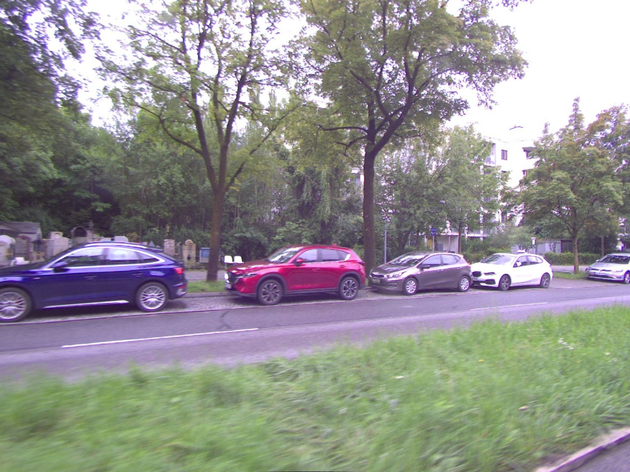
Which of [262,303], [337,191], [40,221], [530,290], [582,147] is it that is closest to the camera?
[262,303]

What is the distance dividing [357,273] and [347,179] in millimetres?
16782

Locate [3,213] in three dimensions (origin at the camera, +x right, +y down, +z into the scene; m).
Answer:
(-18.54, -1.30, 22.88)

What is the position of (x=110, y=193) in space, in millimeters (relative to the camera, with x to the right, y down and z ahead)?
(-14602, -2893, 27599)

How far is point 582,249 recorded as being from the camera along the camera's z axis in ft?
119

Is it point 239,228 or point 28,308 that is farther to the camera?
point 239,228

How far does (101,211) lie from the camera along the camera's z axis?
88.4 feet

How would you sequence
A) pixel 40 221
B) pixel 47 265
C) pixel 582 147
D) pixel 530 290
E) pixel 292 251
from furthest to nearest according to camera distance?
1. pixel 40 221
2. pixel 582 147
3. pixel 530 290
4. pixel 292 251
5. pixel 47 265

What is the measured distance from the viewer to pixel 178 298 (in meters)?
10.3

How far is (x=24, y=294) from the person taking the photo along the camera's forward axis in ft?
27.2

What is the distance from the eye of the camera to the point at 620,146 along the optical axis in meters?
21.8

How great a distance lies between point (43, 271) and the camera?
8433mm

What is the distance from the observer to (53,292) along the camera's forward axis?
8.50 metres

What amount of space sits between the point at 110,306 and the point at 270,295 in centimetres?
401

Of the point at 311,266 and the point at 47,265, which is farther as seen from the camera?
the point at 311,266

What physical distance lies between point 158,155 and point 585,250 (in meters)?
37.8

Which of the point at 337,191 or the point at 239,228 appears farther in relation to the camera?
the point at 337,191

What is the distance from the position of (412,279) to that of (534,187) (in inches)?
510

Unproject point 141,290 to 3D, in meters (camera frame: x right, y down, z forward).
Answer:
(-4.42, 1.34, 9.80)

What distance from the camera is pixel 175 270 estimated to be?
983 cm

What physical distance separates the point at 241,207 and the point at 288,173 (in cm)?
579

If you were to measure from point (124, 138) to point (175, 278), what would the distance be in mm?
21155

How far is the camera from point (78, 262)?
28.8 ft
